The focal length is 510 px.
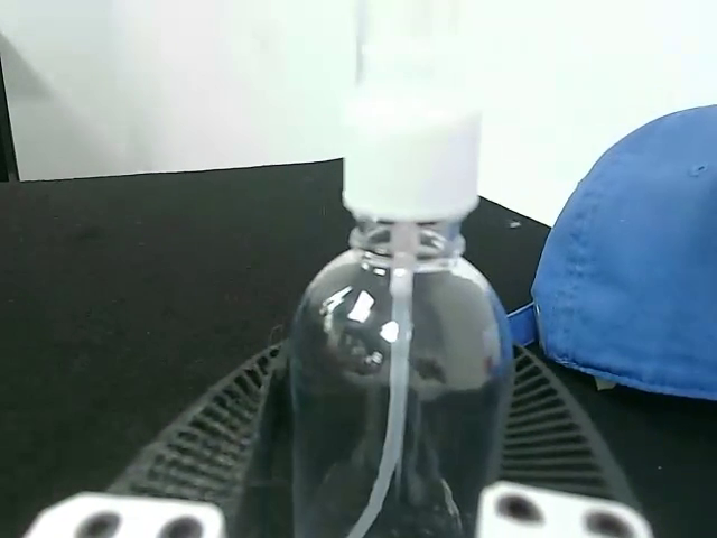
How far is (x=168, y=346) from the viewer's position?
199 millimetres

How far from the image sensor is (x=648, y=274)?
0.203m

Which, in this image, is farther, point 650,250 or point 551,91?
point 551,91

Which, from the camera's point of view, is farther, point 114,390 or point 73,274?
point 73,274

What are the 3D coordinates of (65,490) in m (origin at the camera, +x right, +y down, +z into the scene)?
(-0.080, 0.063, 0.142)

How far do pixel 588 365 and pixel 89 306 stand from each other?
21.3 centimetres

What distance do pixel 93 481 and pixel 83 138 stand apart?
4.127 feet

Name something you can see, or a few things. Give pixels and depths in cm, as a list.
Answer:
- blue cap [633,270]: 20.6 cm

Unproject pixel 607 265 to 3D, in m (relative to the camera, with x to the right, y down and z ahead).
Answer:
(0.106, 0.000, 0.211)

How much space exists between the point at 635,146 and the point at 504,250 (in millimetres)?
121

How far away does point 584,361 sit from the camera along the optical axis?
217mm

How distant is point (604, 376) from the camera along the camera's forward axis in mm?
212

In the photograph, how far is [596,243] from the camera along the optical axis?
0.214m

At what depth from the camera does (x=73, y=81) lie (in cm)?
114.1

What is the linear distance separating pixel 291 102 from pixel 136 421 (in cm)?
53.4

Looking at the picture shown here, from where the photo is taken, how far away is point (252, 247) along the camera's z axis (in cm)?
28.0

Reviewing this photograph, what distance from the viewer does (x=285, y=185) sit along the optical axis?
1.211 feet

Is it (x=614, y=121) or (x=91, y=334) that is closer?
(x=91, y=334)
